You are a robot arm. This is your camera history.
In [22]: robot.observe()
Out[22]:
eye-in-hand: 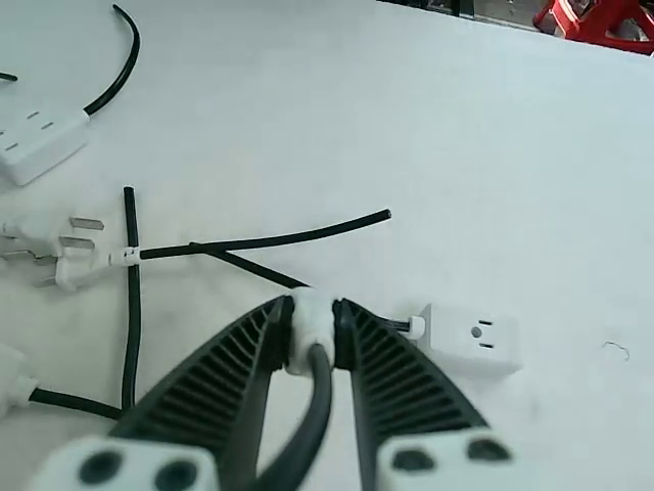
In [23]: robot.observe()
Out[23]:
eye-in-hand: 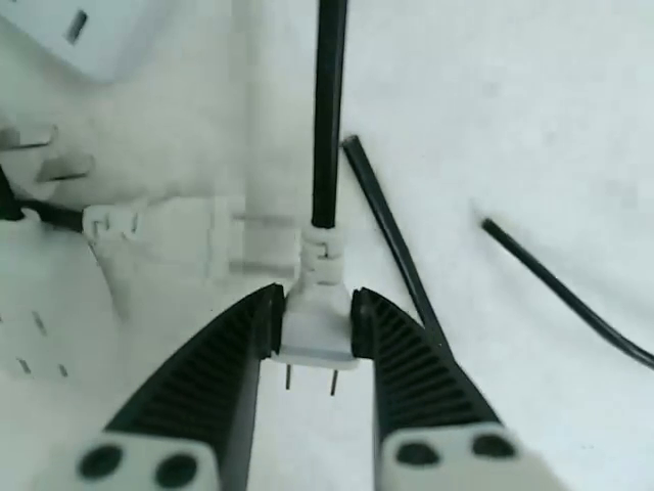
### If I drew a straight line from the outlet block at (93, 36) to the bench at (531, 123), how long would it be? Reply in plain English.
Looks like 108 mm.

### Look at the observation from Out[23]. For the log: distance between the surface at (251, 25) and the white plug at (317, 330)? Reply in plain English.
That's roughly 77 mm.

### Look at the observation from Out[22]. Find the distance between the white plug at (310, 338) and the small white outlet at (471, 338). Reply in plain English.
Roughly 128 mm.

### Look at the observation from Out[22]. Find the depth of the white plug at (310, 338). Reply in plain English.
Depth: 121 mm.

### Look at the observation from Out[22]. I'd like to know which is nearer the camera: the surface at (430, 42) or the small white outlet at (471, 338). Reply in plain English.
The small white outlet at (471, 338) is the nearer one.

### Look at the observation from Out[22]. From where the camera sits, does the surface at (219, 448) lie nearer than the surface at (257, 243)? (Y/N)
Y

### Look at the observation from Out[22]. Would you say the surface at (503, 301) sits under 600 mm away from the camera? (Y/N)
Y

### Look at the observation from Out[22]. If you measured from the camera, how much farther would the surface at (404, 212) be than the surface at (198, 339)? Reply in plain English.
Just about 56 mm.

